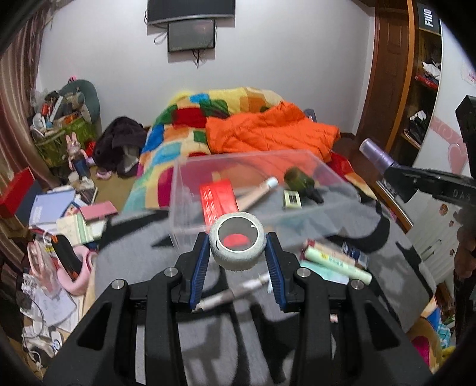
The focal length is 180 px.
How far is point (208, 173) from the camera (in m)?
0.320
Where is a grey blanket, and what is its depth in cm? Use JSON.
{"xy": [243, 343], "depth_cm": 14.1}
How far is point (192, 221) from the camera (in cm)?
28.4
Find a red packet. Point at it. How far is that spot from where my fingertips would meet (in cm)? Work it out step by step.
Where the fingertips would meet: pixel (237, 239), depth ≈ 13.1 cm
Red packet: pixel (219, 200), depth ≈ 29.2 cm
Ahead = object depth − fingertip depth = 29.2 − 13.1 = 16.1 cm
Right of the fingertips ≈ -3.0 cm
Down from the fingertips ≈ -2.1 cm
Straight-line distance = √(ahead² + right² + down²) = √(16.1² + (-3.0)² + (-2.1)²) = 16.5 cm
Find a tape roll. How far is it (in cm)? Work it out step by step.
Pixel: (237, 235)
Edge pixels: (234, 212), (240, 270)
Size in pixels = √((240 − 234)² + (270 − 212)²) = 58 px
Actual size ≈ 4.1 cm
Distance from the camera = focal length × actual size ÷ size in pixels = 180 × 4.1 ÷ 58 = 12.7 cm
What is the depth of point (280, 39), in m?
1.247
